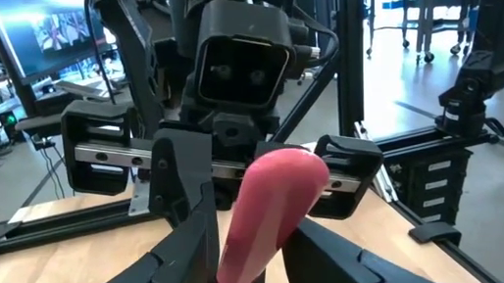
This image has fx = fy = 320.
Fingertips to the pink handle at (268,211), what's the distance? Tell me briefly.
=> Right now, the pink handle at (268,211) is 37 millimeters from the gripper tips.
